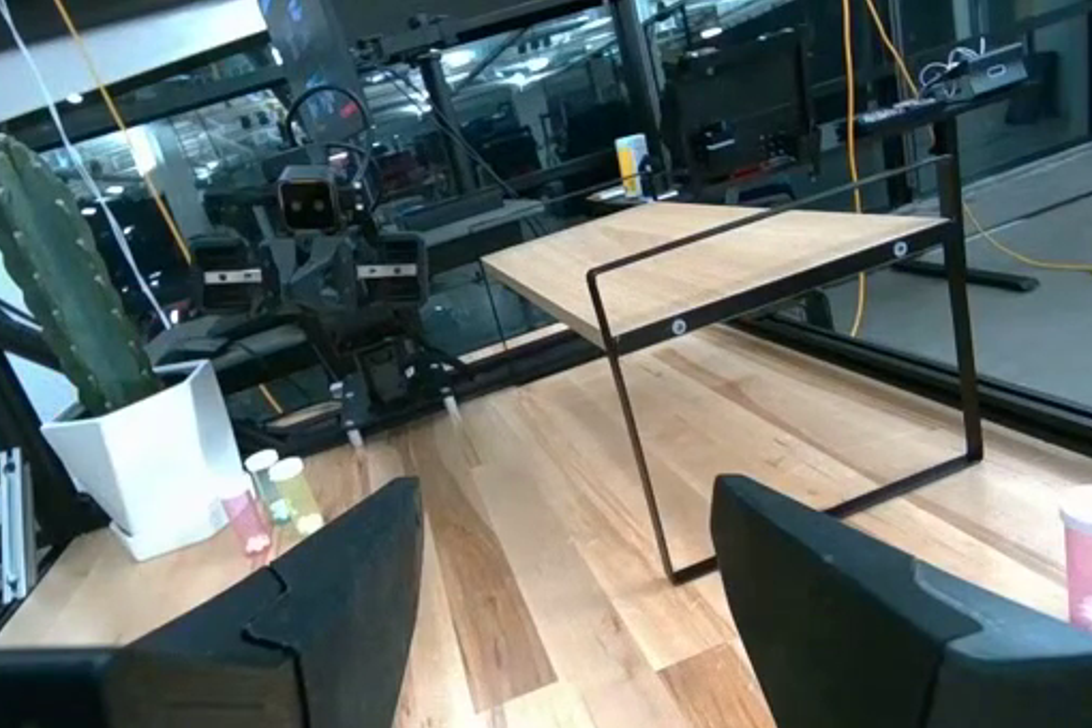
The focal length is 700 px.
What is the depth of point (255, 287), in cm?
57.7
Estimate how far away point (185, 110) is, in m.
3.26
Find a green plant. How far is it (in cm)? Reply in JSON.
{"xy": [35, 223], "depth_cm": 51.9}
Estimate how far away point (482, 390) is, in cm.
75.9
